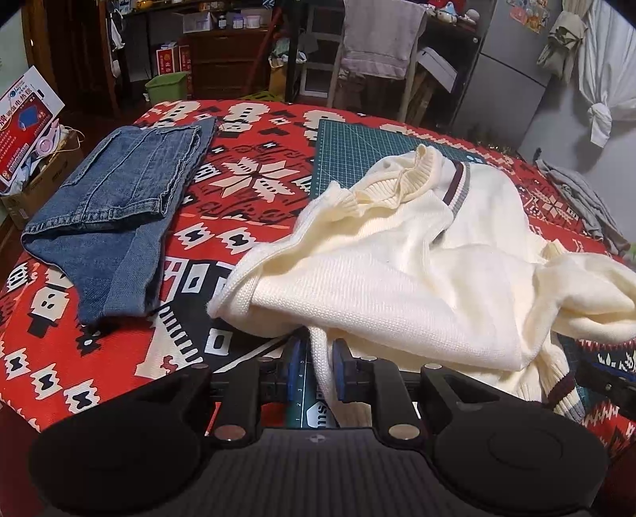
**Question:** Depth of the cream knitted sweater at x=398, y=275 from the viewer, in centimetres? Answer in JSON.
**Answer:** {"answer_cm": 17.7}

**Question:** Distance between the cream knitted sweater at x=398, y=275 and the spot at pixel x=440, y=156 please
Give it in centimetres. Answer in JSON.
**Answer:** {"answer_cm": 18.6}

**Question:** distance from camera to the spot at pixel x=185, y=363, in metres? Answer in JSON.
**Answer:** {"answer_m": 0.182}

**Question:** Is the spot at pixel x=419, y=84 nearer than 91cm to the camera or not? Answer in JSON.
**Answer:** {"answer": false}

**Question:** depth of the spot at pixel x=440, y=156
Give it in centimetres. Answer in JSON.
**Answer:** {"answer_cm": 28.2}

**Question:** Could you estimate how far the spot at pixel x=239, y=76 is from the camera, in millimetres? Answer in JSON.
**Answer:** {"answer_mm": 1380}

